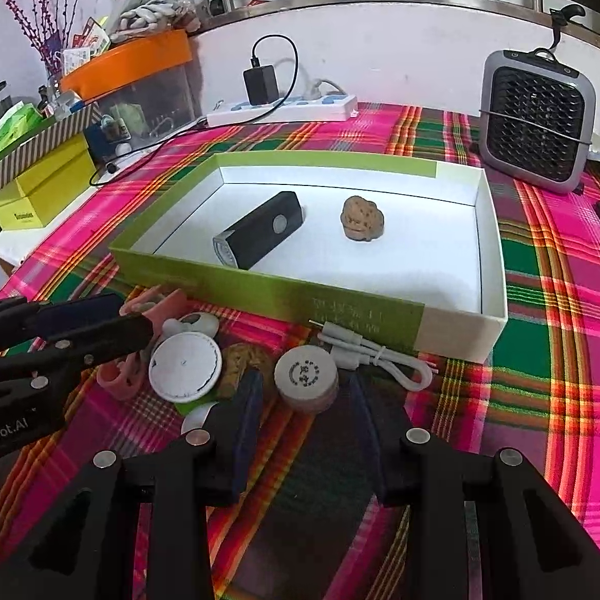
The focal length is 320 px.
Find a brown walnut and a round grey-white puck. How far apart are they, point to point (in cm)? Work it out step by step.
Brown walnut: pixel (361, 217), depth ≈ 19.1 cm
Round grey-white puck: pixel (306, 375), depth ≈ 13.0 cm
Gap in the image plane ≈ 9.0 cm
Depth gap = 19.1 − 13.0 = 6.1 cm
Total distance = √(gap in the image plane² + depth gap²) = √(9.0² + 6.1²) = 10.9 cm
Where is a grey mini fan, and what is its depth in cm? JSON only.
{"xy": [538, 122], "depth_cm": 19.8}
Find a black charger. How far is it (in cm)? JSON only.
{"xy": [261, 86], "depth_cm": 42.7}
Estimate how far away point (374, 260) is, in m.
0.195
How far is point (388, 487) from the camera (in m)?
0.065
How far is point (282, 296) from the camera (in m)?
0.153
